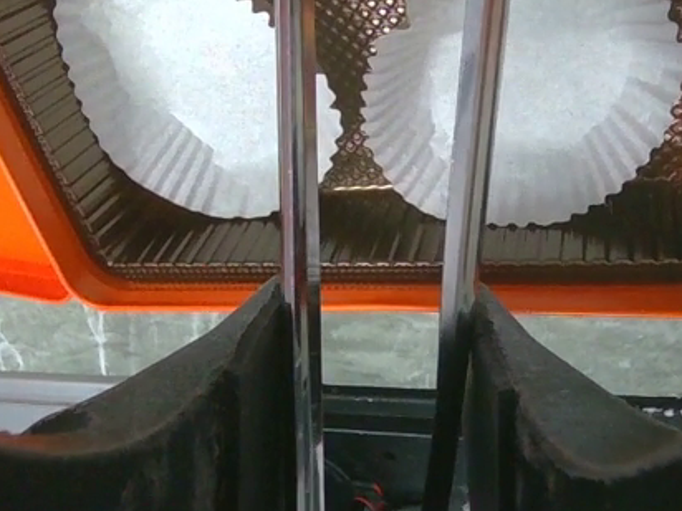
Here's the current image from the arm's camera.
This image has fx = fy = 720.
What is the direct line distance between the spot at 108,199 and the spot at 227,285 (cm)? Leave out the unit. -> 5.2
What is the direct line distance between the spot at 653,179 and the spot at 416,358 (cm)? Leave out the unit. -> 13.5
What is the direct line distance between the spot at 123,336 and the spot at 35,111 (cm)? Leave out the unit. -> 14.8
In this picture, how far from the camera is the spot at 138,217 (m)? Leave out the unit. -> 0.251
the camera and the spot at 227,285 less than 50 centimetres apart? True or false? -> true
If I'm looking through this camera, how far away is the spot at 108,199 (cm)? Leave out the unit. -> 24.6
